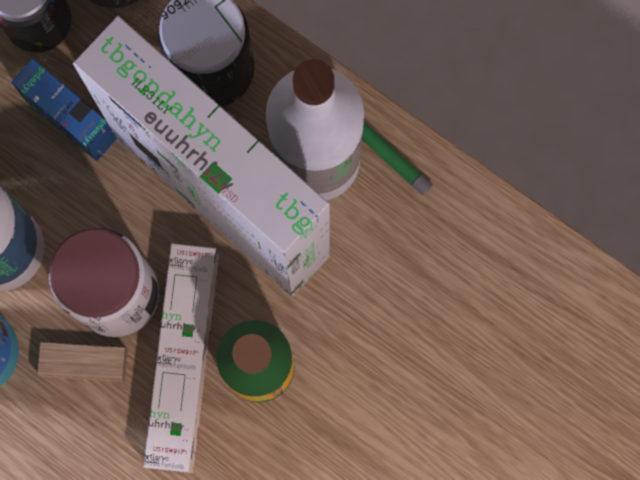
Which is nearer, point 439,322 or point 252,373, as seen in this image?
point 252,373

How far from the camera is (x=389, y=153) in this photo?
1.574 metres

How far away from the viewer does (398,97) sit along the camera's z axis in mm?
2296

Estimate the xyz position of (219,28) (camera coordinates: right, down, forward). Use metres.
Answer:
(-0.081, -0.170, 1.464)

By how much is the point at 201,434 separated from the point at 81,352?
124 millimetres

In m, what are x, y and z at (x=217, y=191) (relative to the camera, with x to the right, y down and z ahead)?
(-0.073, -0.035, 1.294)

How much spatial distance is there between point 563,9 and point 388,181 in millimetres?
806

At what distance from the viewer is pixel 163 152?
4.433 ft

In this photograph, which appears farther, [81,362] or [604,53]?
[604,53]

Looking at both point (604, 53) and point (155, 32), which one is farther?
point (604, 53)

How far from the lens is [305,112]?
1333mm

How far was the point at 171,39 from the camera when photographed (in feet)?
4.800

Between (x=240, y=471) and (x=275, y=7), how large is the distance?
91.0 centimetres

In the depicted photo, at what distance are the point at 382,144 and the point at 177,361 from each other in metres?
0.260

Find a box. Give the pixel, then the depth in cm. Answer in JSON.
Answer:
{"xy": [181, 358], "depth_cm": 151.6}

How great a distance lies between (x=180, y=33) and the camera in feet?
4.802

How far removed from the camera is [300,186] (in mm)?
1295

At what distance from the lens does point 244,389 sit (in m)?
1.451
